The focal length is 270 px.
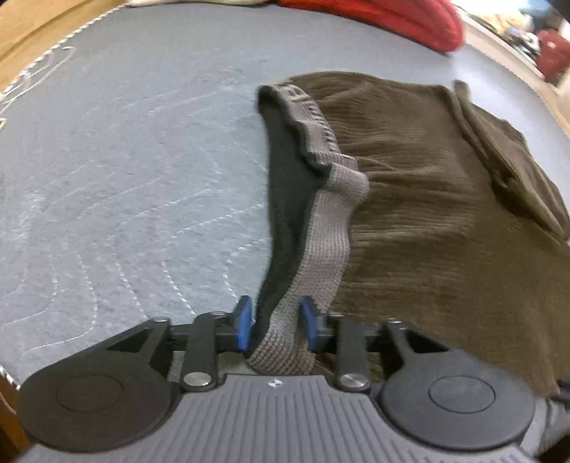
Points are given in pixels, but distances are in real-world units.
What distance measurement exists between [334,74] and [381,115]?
87 millimetres

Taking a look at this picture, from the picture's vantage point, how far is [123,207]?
217 millimetres

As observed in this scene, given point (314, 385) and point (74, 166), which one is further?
point (74, 166)

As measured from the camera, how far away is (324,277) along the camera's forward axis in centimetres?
17.1

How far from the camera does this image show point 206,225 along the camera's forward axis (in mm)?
216

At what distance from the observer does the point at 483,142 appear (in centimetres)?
27.3

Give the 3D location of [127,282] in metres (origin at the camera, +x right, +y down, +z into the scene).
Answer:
(-0.119, 0.036, 0.185)

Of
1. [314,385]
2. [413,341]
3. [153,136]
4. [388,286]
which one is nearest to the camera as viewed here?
[314,385]

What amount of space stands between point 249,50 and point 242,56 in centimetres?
3.3

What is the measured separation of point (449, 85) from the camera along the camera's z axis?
45.2 cm

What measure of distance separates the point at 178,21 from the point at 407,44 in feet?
2.10

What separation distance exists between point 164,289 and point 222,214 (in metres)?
0.08

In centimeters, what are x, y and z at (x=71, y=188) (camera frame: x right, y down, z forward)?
(-22.4, -5.3, 22.1)

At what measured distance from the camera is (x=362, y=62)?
419mm

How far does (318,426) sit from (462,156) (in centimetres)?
36.9

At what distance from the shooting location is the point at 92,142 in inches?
10.03

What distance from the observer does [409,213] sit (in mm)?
219

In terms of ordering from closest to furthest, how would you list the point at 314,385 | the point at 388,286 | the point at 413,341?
the point at 314,385
the point at 413,341
the point at 388,286

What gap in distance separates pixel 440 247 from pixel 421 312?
0.212ft

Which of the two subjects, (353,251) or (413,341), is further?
(353,251)

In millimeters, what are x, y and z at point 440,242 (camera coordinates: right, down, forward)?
(148, 4, 211)

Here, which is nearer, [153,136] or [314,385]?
[314,385]

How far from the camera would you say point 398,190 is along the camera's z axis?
0.740ft
